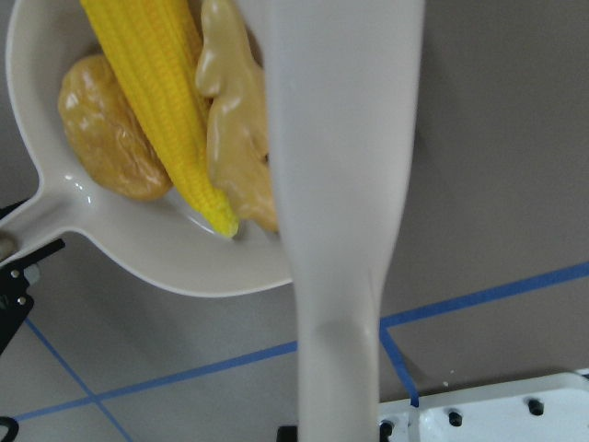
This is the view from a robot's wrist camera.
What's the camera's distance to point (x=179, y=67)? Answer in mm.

Approximately 236 millimetres

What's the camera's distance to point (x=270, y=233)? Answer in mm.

Approximately 314 millimetres

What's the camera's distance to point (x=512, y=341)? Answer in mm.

Approximately 308 millimetres

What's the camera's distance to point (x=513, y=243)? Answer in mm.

Approximately 275 millimetres

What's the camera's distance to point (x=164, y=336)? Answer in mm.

Approximately 431 millimetres

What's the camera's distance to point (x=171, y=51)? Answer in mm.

Approximately 232 millimetres

